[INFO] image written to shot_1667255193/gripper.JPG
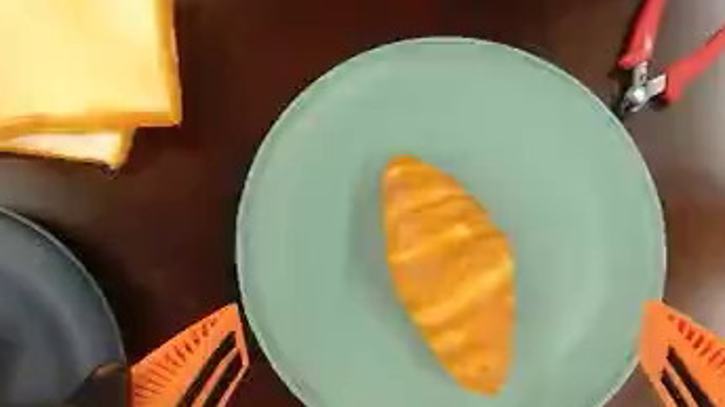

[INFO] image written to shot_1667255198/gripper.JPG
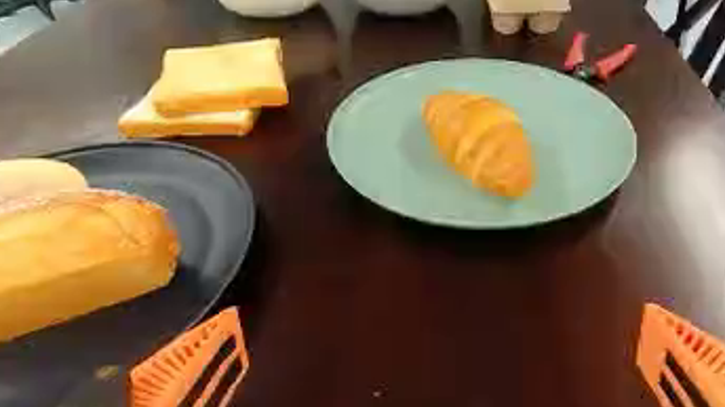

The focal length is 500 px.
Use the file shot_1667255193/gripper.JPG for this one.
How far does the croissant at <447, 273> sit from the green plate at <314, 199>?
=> 9.9 centimeters.
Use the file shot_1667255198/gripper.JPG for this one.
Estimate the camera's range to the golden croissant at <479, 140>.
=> 38.1 centimeters.
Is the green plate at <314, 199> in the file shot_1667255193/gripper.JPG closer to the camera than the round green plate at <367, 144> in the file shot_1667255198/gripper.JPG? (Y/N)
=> Y.
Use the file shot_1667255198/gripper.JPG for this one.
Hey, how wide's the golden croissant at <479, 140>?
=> 6.4 centimeters.
